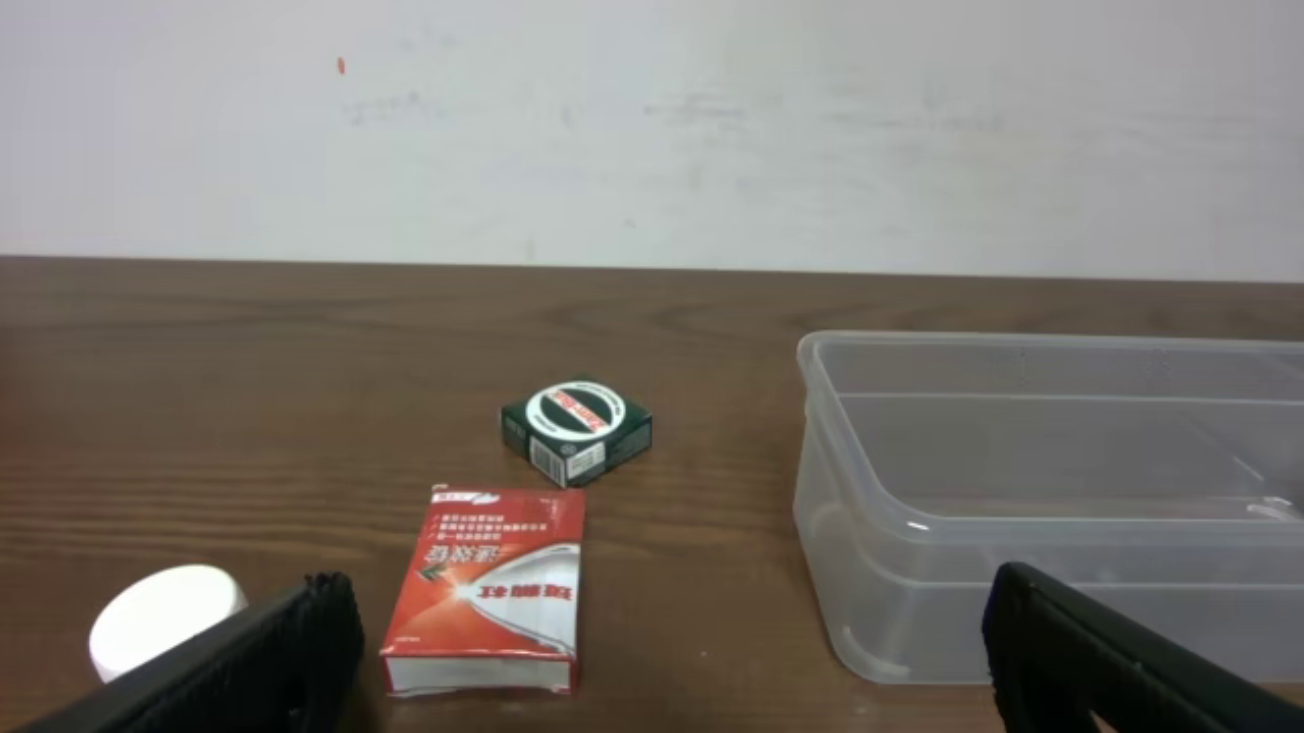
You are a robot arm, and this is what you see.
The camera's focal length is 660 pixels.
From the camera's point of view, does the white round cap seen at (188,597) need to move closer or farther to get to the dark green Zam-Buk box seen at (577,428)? Farther
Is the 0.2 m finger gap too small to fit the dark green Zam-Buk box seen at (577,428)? Nope
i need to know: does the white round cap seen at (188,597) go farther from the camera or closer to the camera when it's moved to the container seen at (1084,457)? Farther
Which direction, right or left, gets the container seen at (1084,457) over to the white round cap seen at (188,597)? Left
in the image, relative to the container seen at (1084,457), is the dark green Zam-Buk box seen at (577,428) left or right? Left
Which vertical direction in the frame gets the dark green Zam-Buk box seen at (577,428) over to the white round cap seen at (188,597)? Down
